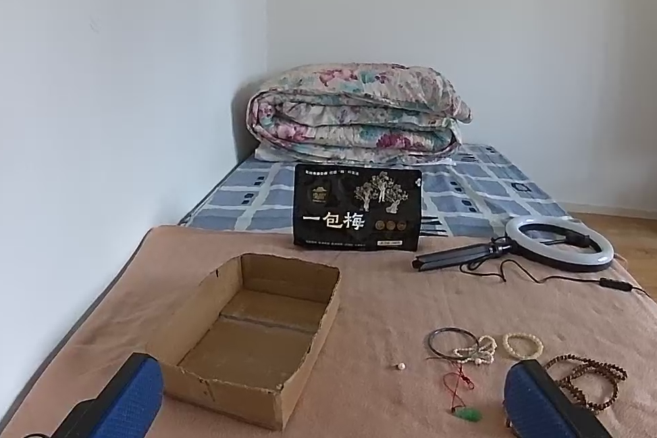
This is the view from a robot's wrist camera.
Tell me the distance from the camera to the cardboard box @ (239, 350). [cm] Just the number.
51.1
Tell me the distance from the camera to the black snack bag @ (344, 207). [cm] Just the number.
75.7
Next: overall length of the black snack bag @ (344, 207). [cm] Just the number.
23.4
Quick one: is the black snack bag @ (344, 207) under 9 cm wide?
no
